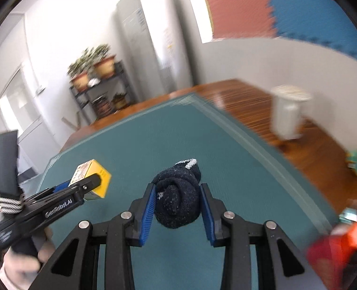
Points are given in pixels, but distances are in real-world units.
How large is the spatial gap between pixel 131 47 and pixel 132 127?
118.4 cm

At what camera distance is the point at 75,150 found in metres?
0.481

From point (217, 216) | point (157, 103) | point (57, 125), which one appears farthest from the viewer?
point (57, 125)

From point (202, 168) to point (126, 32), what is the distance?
59.68 inches

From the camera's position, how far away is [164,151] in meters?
0.328

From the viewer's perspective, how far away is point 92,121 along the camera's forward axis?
168.1 centimetres

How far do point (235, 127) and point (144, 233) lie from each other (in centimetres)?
32.5

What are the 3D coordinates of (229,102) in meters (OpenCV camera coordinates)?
(0.174, -0.144, 0.453)

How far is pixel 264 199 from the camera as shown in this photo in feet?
0.593

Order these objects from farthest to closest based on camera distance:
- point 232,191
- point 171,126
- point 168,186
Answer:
point 171,126 → point 232,191 → point 168,186

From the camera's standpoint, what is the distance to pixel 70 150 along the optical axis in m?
0.503

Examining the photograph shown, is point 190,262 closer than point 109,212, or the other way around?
point 190,262

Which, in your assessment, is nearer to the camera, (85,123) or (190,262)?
(190,262)

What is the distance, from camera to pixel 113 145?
1.375 feet

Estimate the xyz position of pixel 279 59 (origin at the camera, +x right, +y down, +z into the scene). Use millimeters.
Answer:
(339, -288, 334)

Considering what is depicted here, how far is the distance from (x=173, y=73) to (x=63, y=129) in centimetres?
180.0

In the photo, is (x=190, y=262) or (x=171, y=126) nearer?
(x=190, y=262)

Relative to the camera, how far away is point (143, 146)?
1.211 feet

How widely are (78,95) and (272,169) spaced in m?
1.707

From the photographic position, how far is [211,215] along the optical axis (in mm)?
76

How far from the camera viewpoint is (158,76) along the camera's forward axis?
3.828 ft

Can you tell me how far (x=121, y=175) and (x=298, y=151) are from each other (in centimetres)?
39.2

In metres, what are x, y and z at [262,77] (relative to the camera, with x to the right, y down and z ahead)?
(0.341, -0.276, 0.466)
